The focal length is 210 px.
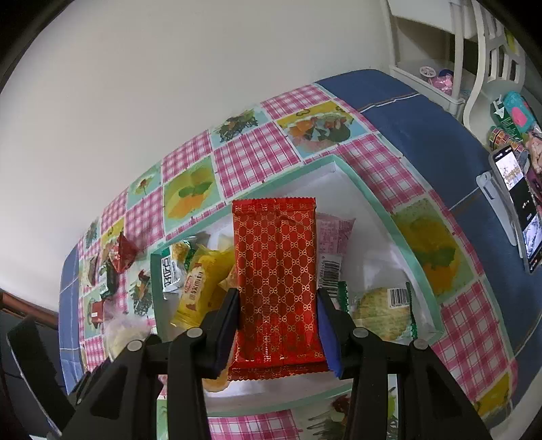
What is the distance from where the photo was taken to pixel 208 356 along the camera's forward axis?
0.067 metres

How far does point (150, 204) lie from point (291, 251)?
0.368 meters

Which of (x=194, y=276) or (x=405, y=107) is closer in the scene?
(x=194, y=276)

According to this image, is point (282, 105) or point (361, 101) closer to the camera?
point (361, 101)

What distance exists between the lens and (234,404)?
0.179 meters

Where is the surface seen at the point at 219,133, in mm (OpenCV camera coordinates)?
(-112, -210, 369)

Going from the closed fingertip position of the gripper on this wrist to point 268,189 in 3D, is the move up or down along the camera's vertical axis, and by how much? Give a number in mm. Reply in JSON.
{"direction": "up", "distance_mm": 97}

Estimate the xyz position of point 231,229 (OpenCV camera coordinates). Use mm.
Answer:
(-57, -12, 271)

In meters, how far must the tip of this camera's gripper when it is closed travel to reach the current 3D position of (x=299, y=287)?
0.027

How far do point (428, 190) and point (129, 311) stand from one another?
497 mm

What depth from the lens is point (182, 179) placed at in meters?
0.351

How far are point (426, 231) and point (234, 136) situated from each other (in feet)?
1.132

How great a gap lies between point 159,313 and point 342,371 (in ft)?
0.831

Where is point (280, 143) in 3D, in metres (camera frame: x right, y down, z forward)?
(0.009, -0.151, 0.306)

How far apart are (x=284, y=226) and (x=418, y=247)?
16.9 centimetres

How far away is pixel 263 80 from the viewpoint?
0.341 meters

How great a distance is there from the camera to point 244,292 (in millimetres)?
107

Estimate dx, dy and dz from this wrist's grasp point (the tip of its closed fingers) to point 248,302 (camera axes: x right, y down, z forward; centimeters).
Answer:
(-1.5, -0.3, -2.3)

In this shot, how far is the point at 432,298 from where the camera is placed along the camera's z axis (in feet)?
0.461

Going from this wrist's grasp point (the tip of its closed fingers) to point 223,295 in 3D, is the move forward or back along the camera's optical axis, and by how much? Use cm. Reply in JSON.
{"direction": "forward", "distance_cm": 7.9}

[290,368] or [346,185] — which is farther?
[346,185]

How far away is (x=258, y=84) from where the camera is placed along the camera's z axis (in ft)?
1.136

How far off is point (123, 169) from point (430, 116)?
0.658 metres

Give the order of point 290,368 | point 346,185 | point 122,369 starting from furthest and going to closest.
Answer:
point 346,185
point 290,368
point 122,369

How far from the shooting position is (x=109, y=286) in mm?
306

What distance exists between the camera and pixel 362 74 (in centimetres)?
34.3

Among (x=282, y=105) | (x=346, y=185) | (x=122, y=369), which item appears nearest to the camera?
(x=122, y=369)
